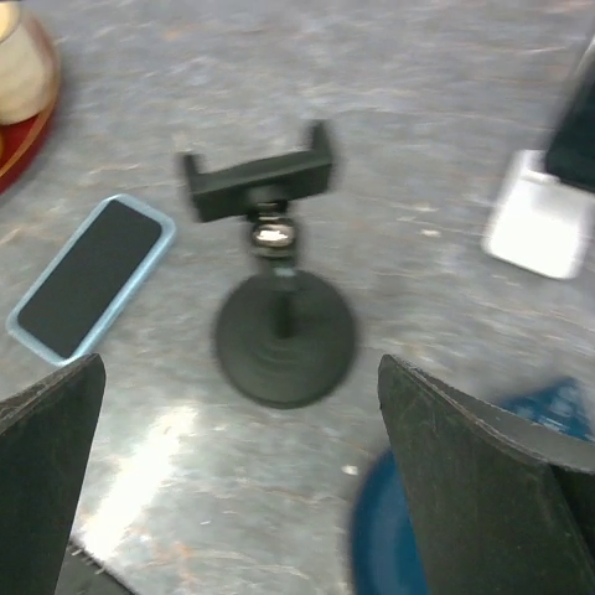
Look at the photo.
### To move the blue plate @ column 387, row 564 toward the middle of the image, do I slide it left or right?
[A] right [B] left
B

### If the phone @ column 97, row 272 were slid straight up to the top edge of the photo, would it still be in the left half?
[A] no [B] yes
B

